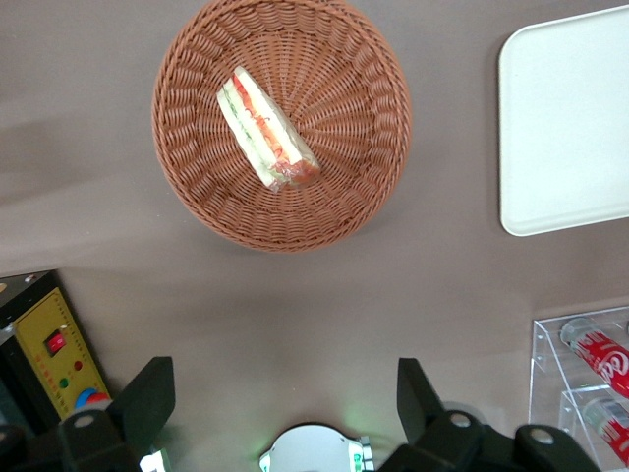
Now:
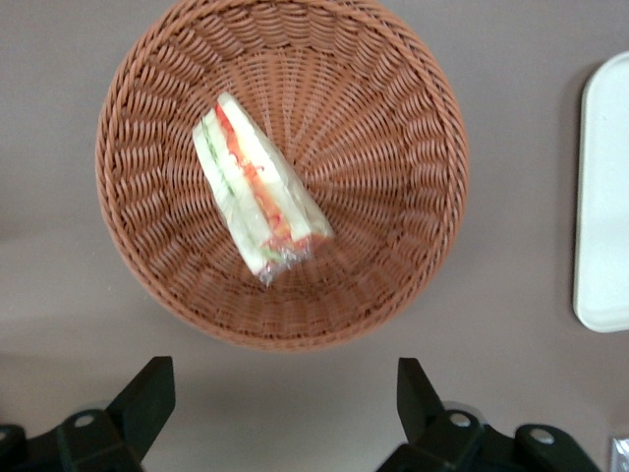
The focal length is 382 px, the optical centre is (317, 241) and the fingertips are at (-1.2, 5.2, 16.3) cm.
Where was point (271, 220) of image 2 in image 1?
[276, 152]
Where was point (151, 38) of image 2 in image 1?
[188, 30]
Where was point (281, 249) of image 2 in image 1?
[283, 170]
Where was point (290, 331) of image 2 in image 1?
[291, 238]
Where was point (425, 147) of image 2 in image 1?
[382, 101]
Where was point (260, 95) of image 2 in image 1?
[264, 67]
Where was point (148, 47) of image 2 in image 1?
[187, 37]
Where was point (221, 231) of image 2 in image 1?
[239, 168]
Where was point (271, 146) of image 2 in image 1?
[273, 103]
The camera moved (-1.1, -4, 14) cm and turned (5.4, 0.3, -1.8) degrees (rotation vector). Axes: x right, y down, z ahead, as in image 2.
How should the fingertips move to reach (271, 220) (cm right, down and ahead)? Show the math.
Match in image 1: (276, 152)
Lens distortion: small
With the camera's turn undone = (276, 152) rotated by (-5.4, -0.3, 1.8) degrees = (277, 188)
Shift in y = 188 − 220 = -32 px
Pixels from centre = 188 − 241 = -53 px
Depth = (focal length × move down − pixels from centre × move ahead) / shift = (382 × (-4) − (-53) × 14) / (-32) = (-1528 − (-742)) / (-32) = -786 / (-32) = 24.6 cm
Right of the camera = (x − centre x) × depth / focal length = (271 − 317) × 24.6 / 382 = -3.0 cm
Down from the camera = (y − centre y) × depth / focal length = (220 − 241) × 24.6 / 382 = -1.4 cm
Offset = (right, down, depth) − fingertips = (-3.0, -1.4, 24.6) − (-1.2, 5.2, 16.3) = (-1.8, -6.6, 8.3) cm
Would closing now pinch that exact spot? no
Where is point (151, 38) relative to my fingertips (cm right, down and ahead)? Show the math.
Match in image 1: (188, 30)
Lens distortion: small
With the camera's turn undone = (188, 30) rotated by (-5.4, -0.3, 1.8) degrees = (198, 71)
Shift in x = 198 − 151 = 47 px
Pixels from centre = 198 − 317 = -119 px
Depth = (focal length × move right − pixels from centre × move ahead) / shift = (382 × (-1.1) − (-119) × 14) / 47 = (-420.2 − (-1666)) / 47 = 1245.8 / 47 = 26.5 cm
Right of the camera = (x − centre x) × depth / focal length = (151 − 317) × 26.5 / 382 = -11.5 cm
Down from the camera = (y − centre y) × depth / focal length = (38 − 241) × 26.5 / 382 = -14.1 cm
Offset = (right, down, depth) − fingertips = (-11.5, -14.1, 26.5) − (-1.2, 5.2, 16.3) = (-10.3, -19.3, 10.2) cm
Would closing now pinch that exact spot? no
